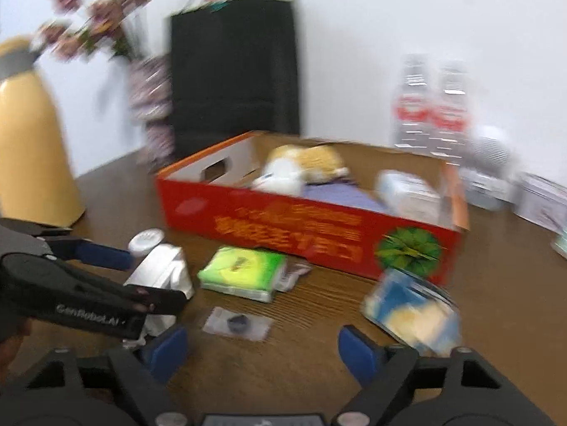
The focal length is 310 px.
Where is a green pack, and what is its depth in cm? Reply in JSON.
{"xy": [242, 273], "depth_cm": 26.0}
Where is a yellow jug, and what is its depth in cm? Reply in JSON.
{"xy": [28, 144], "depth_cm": 30.9}
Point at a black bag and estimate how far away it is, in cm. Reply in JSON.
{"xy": [234, 77], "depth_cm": 46.2}
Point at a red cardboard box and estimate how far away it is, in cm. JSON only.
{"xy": [305, 227], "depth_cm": 27.5}
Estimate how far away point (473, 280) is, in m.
0.260
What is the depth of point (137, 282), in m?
0.242
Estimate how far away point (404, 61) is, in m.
0.405
